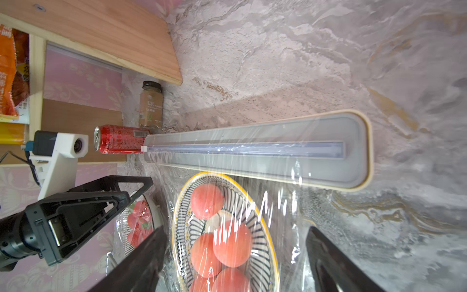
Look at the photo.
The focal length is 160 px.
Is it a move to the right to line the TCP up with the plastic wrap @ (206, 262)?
No
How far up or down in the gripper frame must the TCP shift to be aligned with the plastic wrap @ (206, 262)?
For the arm to point straight at the plastic wrap @ (206, 262), its up/down shift in the gripper's own frame is 13.9 cm down.
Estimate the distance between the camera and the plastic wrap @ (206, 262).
In this image, the depth of the plastic wrap @ (206, 262) is roughly 21.6 cm.
